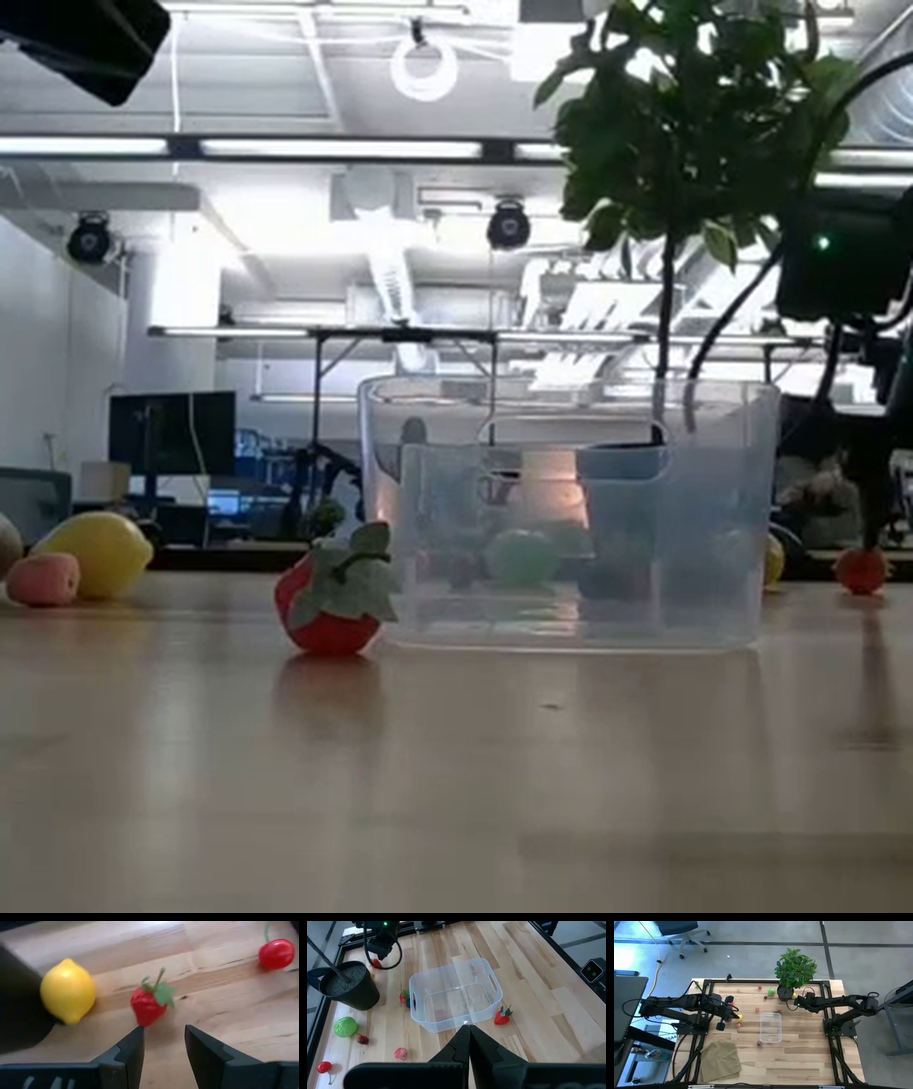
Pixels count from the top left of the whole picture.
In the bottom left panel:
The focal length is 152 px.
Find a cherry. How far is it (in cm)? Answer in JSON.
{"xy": [276, 953], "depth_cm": 12.8}
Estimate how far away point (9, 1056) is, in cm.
15.6
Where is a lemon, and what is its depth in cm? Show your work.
Location: (67, 990)
Edge pixels: (49, 1012), (86, 970)
Apparent size = sqrt((86 - 49)**2 + (1012 - 970)**2) = 56 px
True size ~ 4.9 cm
Distance from the camera = focal length * true size / apparent size = 152 * 4.9 / 56 = 13.3 cm
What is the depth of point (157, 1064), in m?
0.13
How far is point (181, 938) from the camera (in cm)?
16.5
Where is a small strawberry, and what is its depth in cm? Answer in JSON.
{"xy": [149, 1005], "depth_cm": 12.5}
